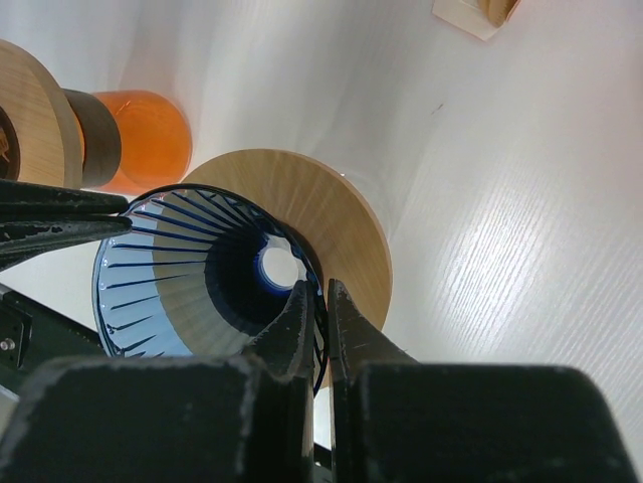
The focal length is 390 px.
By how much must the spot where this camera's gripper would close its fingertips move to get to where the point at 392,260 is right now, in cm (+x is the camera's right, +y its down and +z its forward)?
(5.4, -0.4, 16.5)

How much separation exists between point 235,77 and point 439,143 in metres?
0.17

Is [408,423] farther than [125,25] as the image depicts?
No

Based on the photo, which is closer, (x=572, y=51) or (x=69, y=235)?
(x=69, y=235)

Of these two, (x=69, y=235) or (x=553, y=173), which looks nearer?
(x=69, y=235)

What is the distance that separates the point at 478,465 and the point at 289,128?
0.31 meters

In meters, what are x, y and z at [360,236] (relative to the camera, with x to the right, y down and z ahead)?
(0.015, -0.003, 0.172)

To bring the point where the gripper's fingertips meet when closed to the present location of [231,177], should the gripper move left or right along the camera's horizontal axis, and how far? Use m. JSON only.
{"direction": "left", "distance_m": 0.042}

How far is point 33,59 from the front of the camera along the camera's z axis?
0.21 m

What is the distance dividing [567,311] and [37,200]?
322mm

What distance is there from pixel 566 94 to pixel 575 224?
0.09 m

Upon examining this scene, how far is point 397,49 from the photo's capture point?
0.921ft

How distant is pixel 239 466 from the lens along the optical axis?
0.099 feet

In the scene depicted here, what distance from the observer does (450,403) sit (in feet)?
0.10

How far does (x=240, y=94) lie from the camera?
0.32 meters

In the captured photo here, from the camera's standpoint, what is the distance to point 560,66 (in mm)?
257

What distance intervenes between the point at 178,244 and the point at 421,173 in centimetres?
19.1

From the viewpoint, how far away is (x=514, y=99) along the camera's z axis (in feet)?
0.88

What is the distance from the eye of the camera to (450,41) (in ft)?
0.89

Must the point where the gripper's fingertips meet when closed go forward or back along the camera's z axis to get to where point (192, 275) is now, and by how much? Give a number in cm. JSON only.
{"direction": "forward", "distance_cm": 3.5}

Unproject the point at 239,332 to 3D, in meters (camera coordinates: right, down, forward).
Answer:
(-0.043, 0.044, 0.197)

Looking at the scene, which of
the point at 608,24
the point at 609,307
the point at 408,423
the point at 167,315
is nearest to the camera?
the point at 408,423

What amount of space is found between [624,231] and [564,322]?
0.249 feet

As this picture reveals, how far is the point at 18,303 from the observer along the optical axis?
430 mm

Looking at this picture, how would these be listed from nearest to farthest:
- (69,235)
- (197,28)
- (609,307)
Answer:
(69,235) < (609,307) < (197,28)

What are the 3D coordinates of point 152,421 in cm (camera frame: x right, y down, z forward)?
(-1.4, 1.4, 3.0)

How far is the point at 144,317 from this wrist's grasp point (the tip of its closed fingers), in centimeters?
8.1
